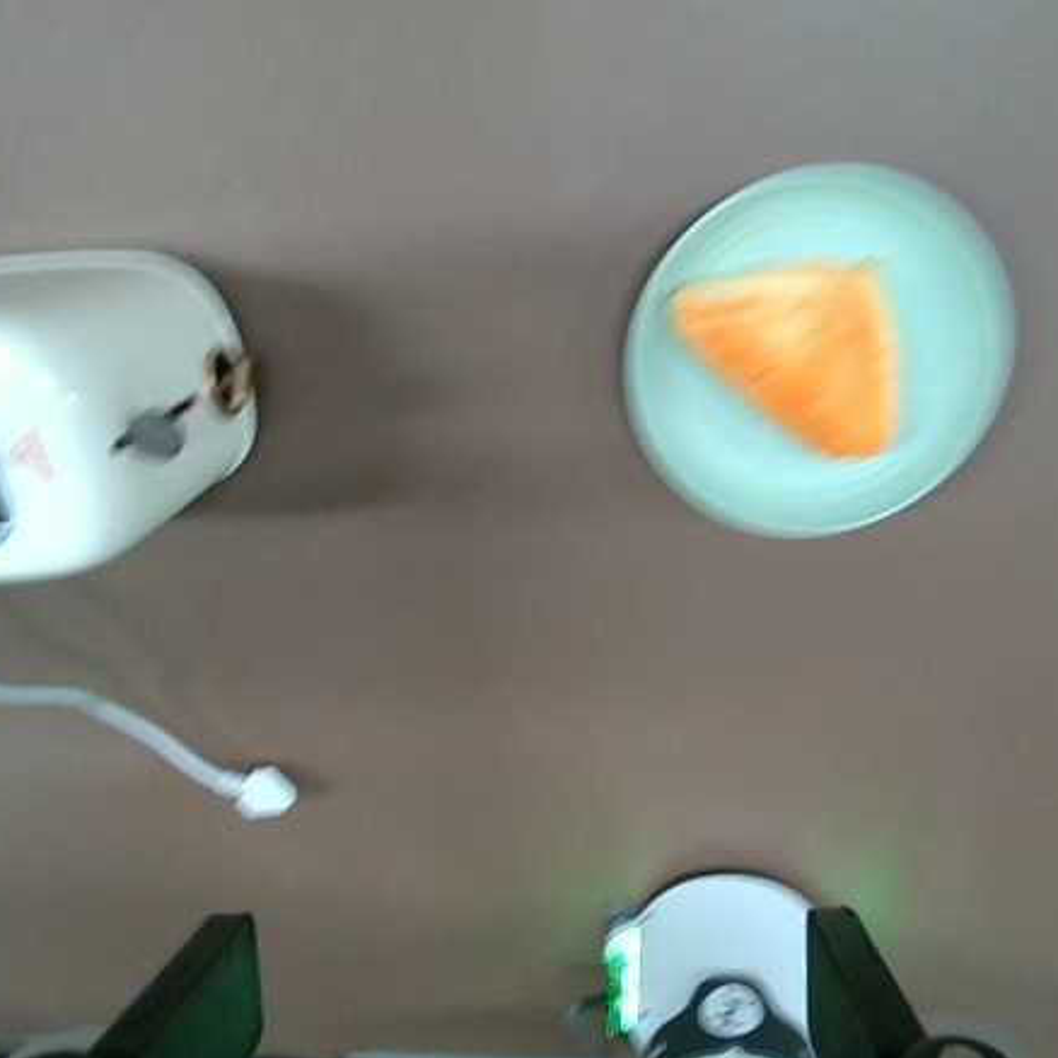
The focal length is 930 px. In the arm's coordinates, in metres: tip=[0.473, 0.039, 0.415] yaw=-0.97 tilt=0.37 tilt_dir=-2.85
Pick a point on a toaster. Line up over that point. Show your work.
Toaster: at (59, 399)
Where the gripper would land: (667, 335)
Error right in the image ≈ -0.259 m
Error up in the image ≈ 0.006 m (as if seen from straight overhead; perspective puts the point's pixel below the landing spot)
Image right, in the arm's axes = (cos(yaw), sin(yaw)) = (cos(-0.97), sin(-0.97)) = (0.565, -0.825)
Image up, in the arm's axes = (-sin(yaw), cos(yaw)) = (0.825, 0.565)
Move = error right × image right + error up × image up = -0.259 × (0.565, -0.825) + 0.006 × (0.825, 0.565) = (-0.141, 0.217) m
New position = tip + move = (0.473, 0.039) + (-0.141, 0.217) = (0.332, 0.256) m
Length of the move = √((-0.141)² + 0.217²) = 0.259 m
Lined up before the move (within 0.02 m)? 0.259 ≥ 0.02, so no
